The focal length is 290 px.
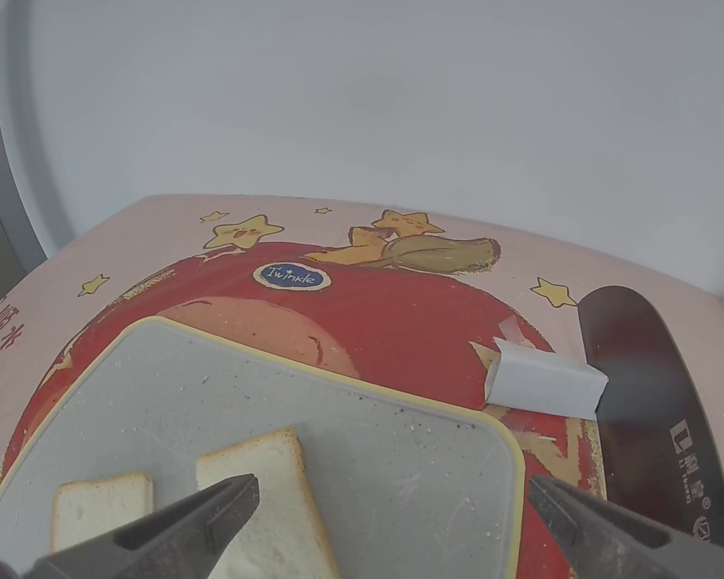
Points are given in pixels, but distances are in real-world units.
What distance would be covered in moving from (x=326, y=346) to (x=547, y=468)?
0.13 m

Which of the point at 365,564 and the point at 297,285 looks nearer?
the point at 365,564

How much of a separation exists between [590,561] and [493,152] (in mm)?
341

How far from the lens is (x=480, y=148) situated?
0.29m

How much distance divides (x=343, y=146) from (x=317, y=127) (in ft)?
0.13

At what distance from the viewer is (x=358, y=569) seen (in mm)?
71

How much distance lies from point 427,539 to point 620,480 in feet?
0.29

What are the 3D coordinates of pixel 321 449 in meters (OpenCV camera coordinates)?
(-0.019, 0.068, 0.111)

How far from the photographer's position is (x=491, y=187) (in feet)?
1.00

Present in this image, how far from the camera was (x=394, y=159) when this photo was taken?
32.5cm

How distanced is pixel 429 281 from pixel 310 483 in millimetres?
167

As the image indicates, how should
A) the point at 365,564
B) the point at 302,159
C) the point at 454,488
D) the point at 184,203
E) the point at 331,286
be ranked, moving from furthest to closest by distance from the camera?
the point at 184,203
the point at 302,159
the point at 331,286
the point at 454,488
the point at 365,564

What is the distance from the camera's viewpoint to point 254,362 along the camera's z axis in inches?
6.04

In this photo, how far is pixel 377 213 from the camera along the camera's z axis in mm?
333

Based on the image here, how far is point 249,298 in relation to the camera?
0.674 feet

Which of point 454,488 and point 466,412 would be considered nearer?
point 454,488

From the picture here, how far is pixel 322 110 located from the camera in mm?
317

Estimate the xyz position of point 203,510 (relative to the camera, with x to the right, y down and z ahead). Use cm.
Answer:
(-4.6, 5.8, 5.9)

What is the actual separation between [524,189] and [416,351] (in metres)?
0.25

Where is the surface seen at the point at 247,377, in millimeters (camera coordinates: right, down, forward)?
(-62, 45, 145)

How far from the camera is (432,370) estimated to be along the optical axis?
14.9cm

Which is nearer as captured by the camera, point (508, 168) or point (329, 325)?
point (329, 325)

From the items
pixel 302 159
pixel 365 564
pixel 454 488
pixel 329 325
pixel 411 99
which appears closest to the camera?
pixel 365 564
